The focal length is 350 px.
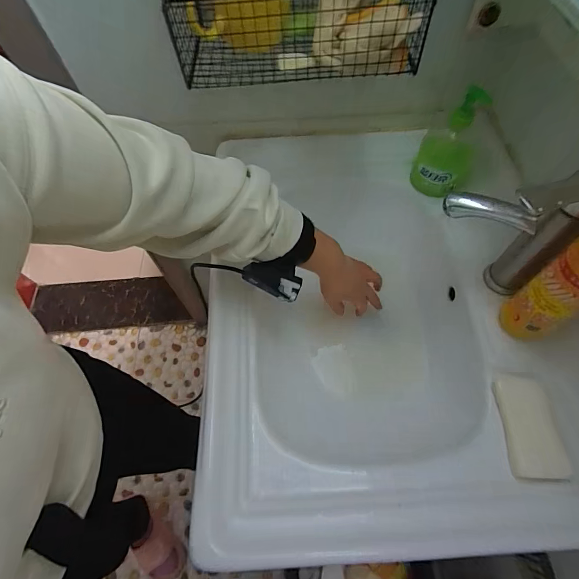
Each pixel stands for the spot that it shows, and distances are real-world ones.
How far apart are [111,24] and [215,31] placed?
233mm

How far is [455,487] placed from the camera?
38.0cm

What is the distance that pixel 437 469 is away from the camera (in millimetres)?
395

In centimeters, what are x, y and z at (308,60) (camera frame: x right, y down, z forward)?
(2.1, -25.2, 38.0)

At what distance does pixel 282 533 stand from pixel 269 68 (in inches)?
19.65

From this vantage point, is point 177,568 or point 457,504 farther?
point 177,568

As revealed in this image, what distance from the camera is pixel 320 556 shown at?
1.105ft

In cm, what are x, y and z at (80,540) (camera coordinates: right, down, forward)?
(-56.5, 67.6, 93.2)

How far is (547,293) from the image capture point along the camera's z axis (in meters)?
0.360

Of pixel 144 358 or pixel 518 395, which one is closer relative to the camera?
pixel 518 395

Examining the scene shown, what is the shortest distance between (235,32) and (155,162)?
0.177 meters

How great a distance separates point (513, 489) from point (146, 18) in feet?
2.401

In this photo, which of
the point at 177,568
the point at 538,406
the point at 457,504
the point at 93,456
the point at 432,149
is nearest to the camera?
the point at 93,456

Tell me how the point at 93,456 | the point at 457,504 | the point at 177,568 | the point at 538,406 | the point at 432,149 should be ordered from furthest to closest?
the point at 177,568, the point at 432,149, the point at 538,406, the point at 457,504, the point at 93,456

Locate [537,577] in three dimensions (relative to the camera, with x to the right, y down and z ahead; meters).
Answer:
(0.387, 0.449, 0.538)

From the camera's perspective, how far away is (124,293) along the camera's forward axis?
1.431m

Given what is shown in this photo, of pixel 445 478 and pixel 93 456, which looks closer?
pixel 93 456

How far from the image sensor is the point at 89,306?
4.603ft

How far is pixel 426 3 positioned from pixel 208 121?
1.242ft

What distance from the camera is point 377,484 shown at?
1.280ft

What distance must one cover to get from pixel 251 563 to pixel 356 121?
2.136ft

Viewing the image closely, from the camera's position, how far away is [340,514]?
1.205 ft

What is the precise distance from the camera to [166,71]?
1.722 feet
